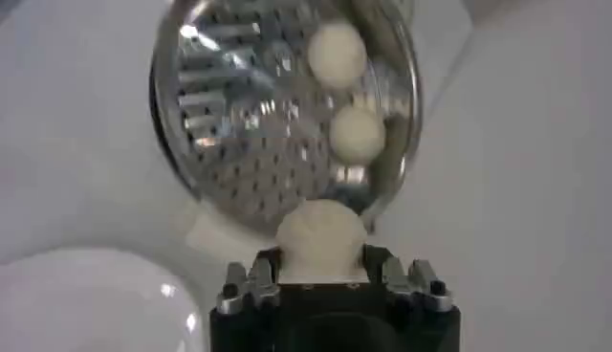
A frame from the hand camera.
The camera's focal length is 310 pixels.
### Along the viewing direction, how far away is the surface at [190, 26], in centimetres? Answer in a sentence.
The range from the camera to the surface at [190, 26] is 31.4 cm.

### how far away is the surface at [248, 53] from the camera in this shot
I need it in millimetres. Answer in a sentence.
In this image, the depth of the surface at [248, 53] is roughly 346 mm.

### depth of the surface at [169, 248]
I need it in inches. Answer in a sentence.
The surface at [169, 248] lies at roughly 17.6 in from the camera.

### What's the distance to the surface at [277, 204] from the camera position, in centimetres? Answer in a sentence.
The surface at [277, 204] lies at roughly 36.9 cm from the camera.

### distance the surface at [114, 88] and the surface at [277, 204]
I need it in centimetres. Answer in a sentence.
The straight-line distance between the surface at [114, 88] and the surface at [277, 204] is 27.1 cm.

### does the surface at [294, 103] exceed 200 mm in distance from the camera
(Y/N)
Y

